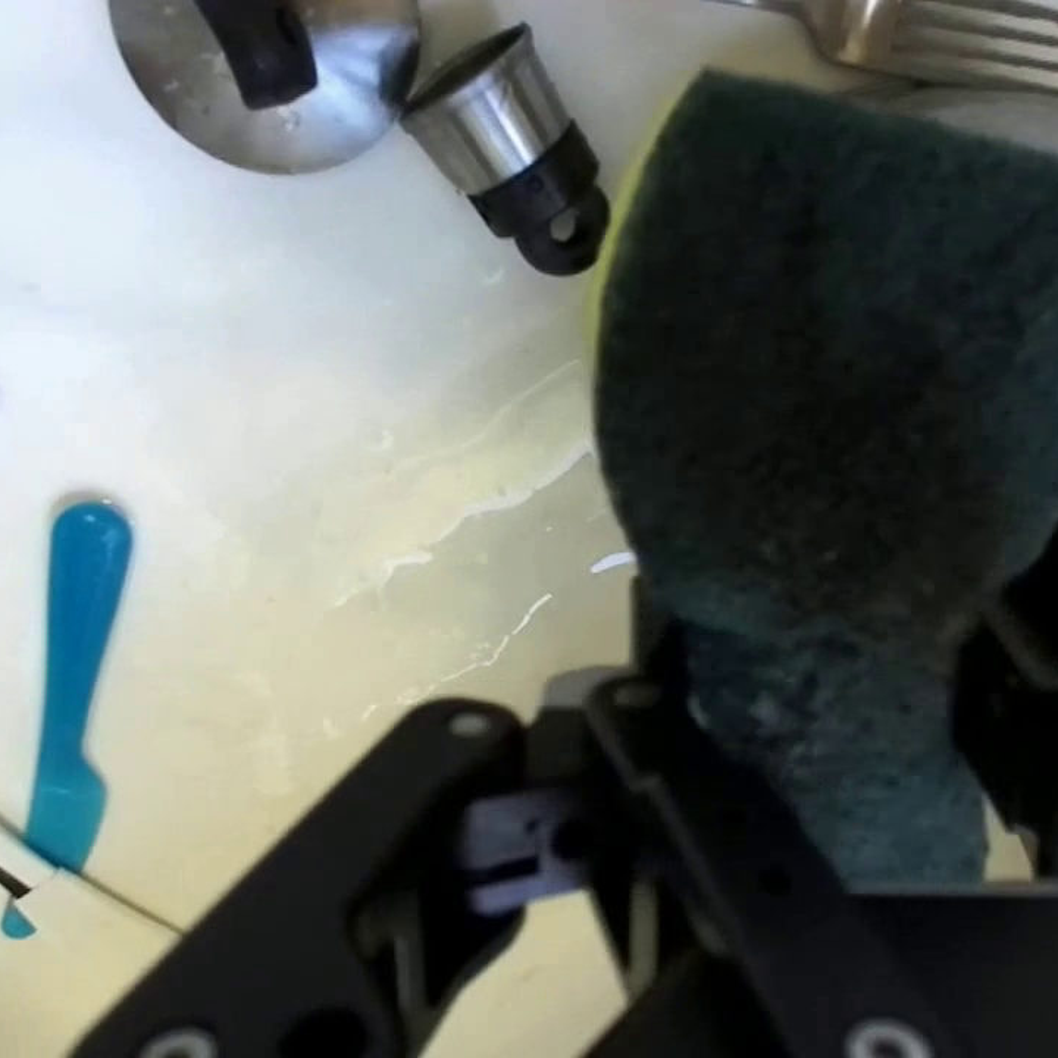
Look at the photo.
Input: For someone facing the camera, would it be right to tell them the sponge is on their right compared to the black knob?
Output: No.
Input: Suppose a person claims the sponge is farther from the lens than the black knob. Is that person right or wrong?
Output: Wrong.
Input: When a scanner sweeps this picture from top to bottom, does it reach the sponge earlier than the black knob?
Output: No.
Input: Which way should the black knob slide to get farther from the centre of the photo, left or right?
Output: Left.
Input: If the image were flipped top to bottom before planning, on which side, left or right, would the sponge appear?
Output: Right.
